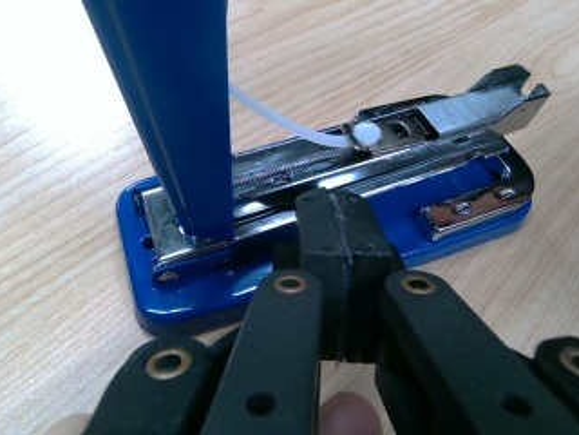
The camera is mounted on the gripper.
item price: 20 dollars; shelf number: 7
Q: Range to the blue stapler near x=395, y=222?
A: The scene depth at the blue stapler near x=395, y=222 is 0.120 m.
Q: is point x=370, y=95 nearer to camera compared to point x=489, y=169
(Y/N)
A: N
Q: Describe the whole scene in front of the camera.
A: A blue stapler lies on a light wood-grain surface with its top arm raised, exposing the metal magazine, a spring and a white plastic strip. A black gripper with jointed links reaches in from the bottom of the view. Part of a person's fingers shows at the bottom edge.
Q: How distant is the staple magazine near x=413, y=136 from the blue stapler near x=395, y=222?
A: In the real scene, the blue stapler near x=395, y=222 and the staple magazine near x=413, y=136 are separated by 0.026 m, point to point.
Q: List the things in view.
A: Stapler, wood-grain surface, black gripper, fingertips
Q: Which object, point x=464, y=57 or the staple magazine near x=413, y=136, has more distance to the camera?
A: Of point x=464, y=57 and the staple magazine near x=413, y=136, the more distant from the viewpoint is point x=464, y=57.
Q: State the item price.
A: 20 dollars
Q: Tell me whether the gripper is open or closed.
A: The gripper looks closed.
